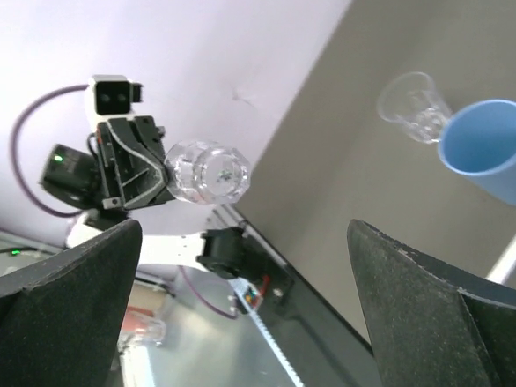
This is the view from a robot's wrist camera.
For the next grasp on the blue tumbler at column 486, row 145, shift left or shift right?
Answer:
Right
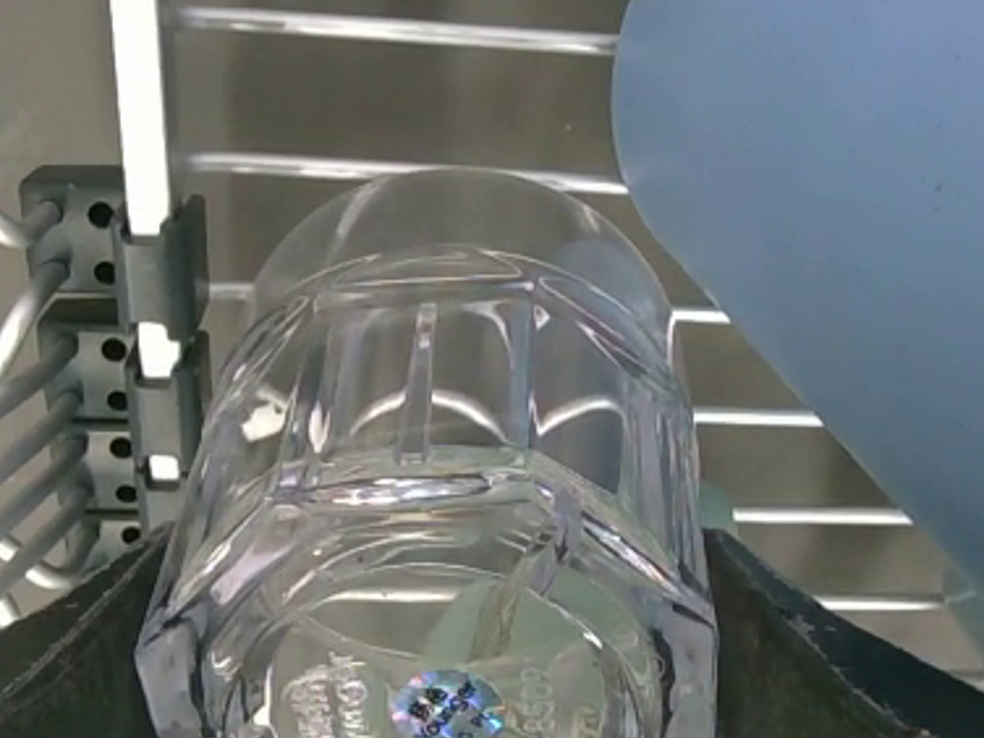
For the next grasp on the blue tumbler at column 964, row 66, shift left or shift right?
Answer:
Right
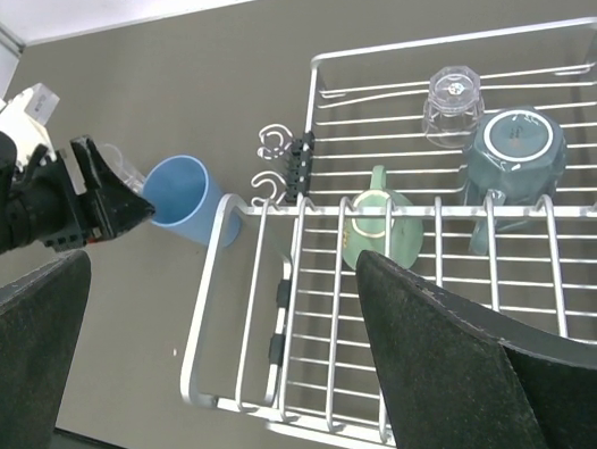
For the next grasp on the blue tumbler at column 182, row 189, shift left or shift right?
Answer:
Left
